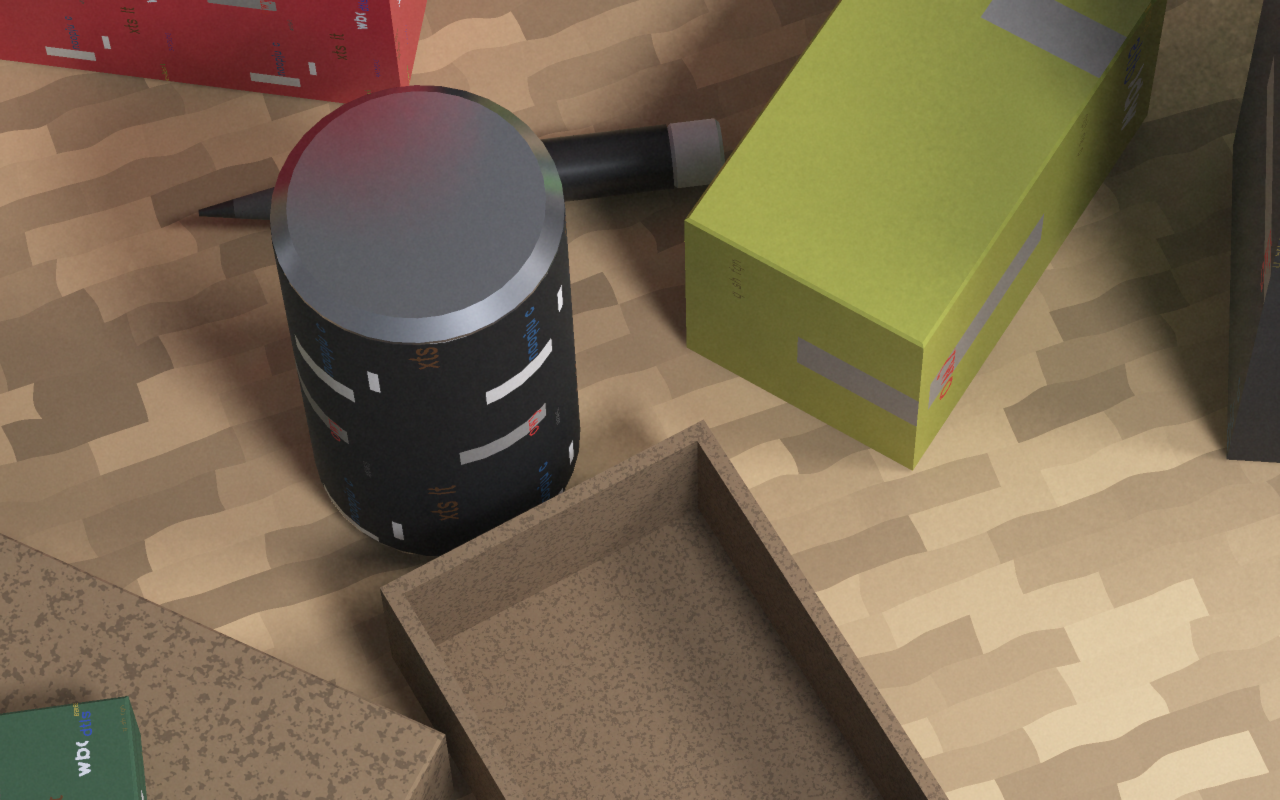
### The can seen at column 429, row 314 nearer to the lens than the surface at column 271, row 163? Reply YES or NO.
YES

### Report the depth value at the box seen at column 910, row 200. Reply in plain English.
Its depth is about 101.9 centimeters.

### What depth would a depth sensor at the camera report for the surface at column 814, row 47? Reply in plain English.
Roughly 103.9 centimeters.

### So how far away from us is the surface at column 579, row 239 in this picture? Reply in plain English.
Approximately 109.3 centimeters.

